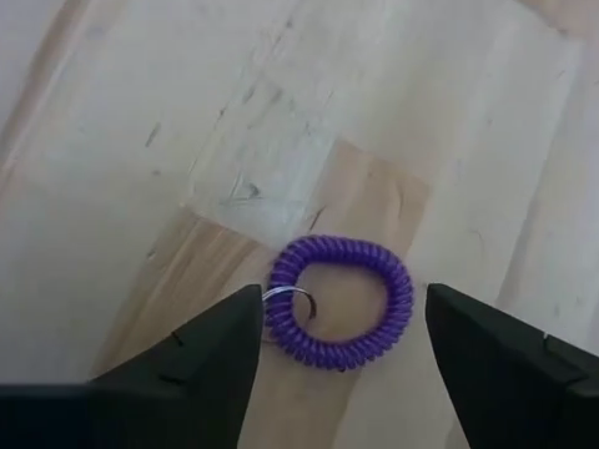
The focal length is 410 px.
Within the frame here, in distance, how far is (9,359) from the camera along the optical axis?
12.7 centimetres

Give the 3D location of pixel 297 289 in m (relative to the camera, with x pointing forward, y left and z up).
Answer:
(0.143, 0.001, -0.023)

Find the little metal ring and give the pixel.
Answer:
[291, 303]

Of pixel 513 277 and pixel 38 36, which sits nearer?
pixel 38 36

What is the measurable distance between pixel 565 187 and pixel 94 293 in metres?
0.190

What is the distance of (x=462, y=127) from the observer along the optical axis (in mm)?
162

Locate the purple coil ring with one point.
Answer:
(341, 303)

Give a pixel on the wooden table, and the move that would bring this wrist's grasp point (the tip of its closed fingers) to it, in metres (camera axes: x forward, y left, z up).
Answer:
(469, 150), offset (0.053, -0.056, 0.050)

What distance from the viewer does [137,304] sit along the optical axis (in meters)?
0.135

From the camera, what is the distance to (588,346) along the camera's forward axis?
16.8 centimetres

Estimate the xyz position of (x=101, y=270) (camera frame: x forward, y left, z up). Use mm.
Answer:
(134, 65, -15)

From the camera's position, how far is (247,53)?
147 mm

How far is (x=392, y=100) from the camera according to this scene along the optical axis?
15.7 cm

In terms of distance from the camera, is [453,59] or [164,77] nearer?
[164,77]

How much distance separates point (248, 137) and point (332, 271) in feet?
0.187

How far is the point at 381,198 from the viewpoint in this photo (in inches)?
6.05

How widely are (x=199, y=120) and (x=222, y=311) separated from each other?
0.269 ft

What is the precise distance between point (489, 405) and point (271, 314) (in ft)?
0.259

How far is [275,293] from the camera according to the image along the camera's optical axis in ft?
0.461
